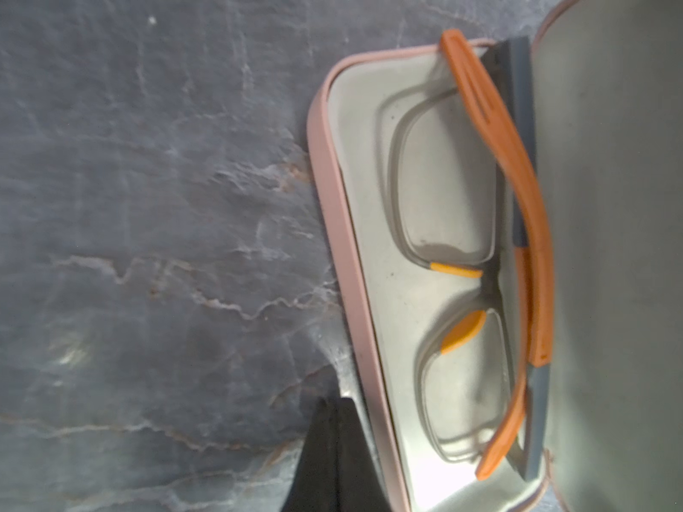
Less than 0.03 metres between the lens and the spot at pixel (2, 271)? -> no
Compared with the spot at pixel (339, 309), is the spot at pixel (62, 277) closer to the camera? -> yes
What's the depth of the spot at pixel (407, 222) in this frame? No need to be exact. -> ~0.10 metres
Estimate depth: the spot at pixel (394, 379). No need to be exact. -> ~0.10 metres
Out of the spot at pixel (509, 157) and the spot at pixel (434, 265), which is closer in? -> the spot at pixel (509, 157)
